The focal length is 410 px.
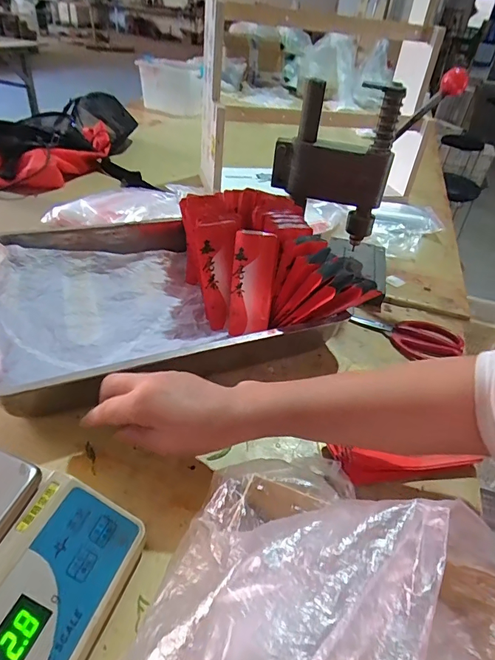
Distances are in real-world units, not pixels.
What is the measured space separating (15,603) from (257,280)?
0.39 m

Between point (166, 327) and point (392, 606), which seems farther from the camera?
point (166, 327)

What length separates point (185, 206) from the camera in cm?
63.9

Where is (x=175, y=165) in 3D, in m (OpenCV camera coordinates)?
(-0.268, -0.611, 1.525)

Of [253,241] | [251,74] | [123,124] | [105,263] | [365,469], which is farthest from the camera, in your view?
[251,74]

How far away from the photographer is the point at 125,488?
0.39m

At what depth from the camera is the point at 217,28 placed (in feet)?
2.60

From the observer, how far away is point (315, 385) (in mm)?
371

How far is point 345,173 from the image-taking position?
2.198ft

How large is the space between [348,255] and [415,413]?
0.46 meters

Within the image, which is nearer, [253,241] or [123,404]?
[123,404]

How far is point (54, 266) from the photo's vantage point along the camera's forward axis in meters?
0.61

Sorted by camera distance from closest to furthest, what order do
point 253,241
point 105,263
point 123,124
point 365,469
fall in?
point 365,469, point 253,241, point 105,263, point 123,124

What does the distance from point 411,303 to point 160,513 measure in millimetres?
530

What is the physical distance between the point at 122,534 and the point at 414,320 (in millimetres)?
529

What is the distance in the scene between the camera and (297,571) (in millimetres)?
212

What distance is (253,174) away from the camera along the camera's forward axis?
43.06 inches

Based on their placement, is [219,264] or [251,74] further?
[251,74]

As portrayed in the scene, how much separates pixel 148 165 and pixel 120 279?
44.54 inches

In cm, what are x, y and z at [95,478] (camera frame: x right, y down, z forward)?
(-14.6, 14.2, 39.5)

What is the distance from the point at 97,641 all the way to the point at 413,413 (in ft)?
0.95

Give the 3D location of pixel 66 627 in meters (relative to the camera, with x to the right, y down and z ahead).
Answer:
(-0.120, 0.197, 0.272)

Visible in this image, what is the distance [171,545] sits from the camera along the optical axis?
353mm
